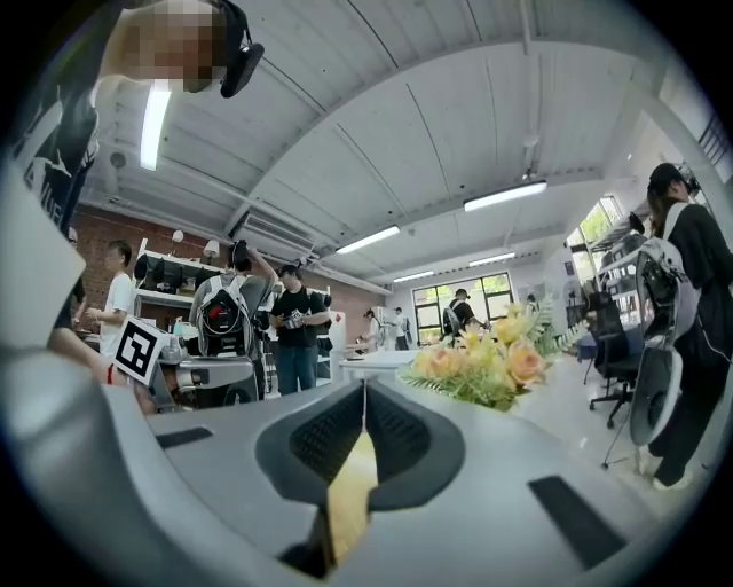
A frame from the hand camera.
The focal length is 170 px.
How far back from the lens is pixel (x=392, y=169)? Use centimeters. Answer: ~188.2 cm.
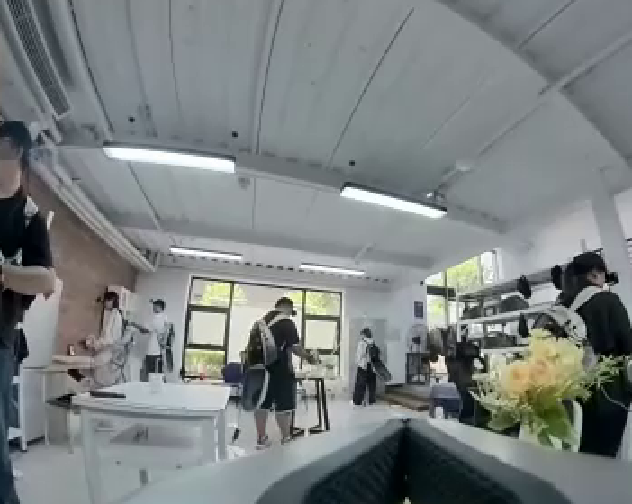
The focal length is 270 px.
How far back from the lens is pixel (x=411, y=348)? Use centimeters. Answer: ~529.4 cm.
